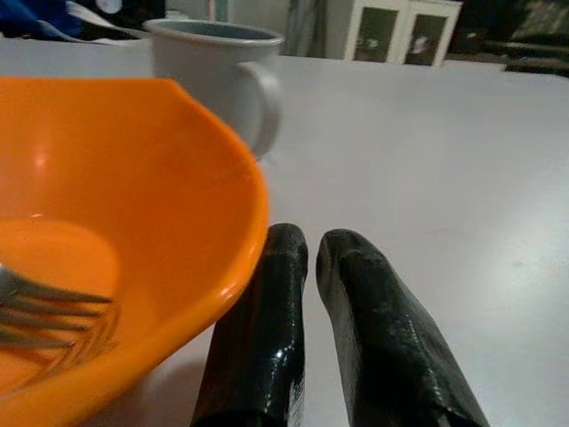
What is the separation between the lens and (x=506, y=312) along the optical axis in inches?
6.02

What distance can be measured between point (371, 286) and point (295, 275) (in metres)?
0.015

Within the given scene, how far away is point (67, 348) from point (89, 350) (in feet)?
0.042

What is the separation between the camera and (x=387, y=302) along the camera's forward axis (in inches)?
2.58

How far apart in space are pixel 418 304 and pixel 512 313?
0.370 ft

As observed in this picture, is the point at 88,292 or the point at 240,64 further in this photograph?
the point at 240,64

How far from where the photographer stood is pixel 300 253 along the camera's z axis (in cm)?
8.3

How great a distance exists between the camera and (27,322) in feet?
0.396

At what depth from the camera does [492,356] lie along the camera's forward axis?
13.3 cm

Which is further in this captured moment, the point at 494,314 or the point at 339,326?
the point at 494,314

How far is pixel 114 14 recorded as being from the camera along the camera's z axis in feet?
2.650

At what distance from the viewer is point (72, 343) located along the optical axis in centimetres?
11.7

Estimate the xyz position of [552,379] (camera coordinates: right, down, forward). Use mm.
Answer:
(94, 59, 127)

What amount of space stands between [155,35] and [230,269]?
0.624 feet

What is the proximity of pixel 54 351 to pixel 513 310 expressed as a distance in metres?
0.176

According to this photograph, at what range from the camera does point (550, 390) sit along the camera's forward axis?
0.404 feet

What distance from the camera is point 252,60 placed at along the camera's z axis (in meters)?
0.201

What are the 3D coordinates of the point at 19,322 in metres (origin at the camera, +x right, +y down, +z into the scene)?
(-0.088, 0.037, 0.120)

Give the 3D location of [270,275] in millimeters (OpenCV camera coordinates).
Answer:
(-3, 12, 71)

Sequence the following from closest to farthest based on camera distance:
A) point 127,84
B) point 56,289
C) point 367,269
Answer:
point 367,269, point 56,289, point 127,84

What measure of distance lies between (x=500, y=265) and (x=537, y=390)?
0.229 feet

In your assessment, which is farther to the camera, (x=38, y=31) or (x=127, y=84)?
(x=38, y=31)

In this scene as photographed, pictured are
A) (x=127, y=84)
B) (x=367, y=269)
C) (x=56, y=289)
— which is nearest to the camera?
(x=367, y=269)
